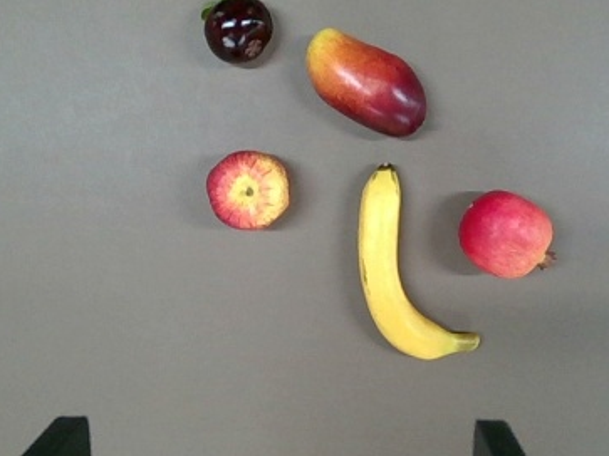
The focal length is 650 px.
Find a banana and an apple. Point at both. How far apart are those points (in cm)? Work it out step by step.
Banana: at (408, 331), depth ≈ 59.0 cm
Apple: at (247, 185), depth ≈ 55.7 cm
Difference across the image ≈ 19.3 cm
Depth difference = 59.0 - 55.7 = 3.3 cm
Straight-line distance = √(difference across the image² + depth difference²) = √(19.3² + 3.3²) = 19.6 cm
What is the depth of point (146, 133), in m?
0.621
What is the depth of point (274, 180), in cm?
55.9
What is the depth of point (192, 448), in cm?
64.2
